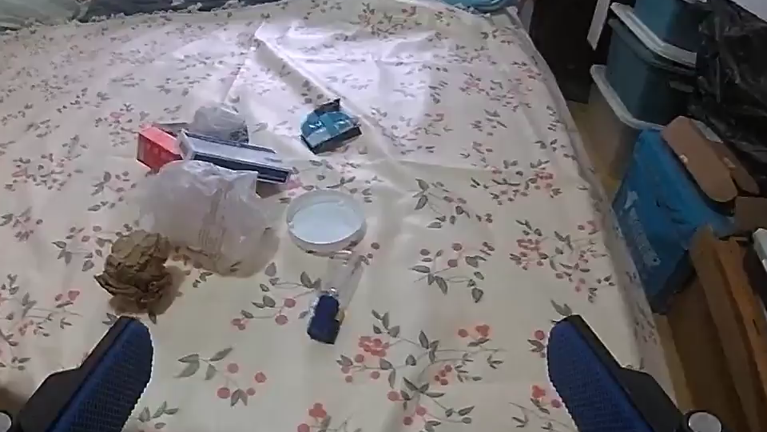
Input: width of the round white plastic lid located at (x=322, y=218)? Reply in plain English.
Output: It's about 90mm across.
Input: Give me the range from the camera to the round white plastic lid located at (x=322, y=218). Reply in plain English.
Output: Its depth is about 569mm.
